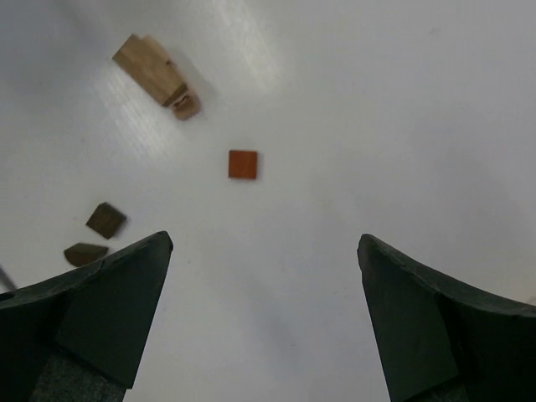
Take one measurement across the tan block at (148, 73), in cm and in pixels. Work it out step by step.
Real size ≈ 3.6 cm
Endpoints: (138, 84), (167, 55)
Size in the image = √((167 − 138)² + (84 − 55)²) = 41 px
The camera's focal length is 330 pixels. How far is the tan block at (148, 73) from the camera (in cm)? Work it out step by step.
Depth = focal length × real size ÷ size in the image = 330 × 3.6 ÷ 41 = 29.0 cm
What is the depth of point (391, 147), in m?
0.359
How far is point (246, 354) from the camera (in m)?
0.402
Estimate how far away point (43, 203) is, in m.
0.367
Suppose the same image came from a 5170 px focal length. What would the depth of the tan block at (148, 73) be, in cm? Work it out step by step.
Depth = focal length × real size ÷ size in the image = 5170 × 3.6 ÷ 41 = 454.0 cm
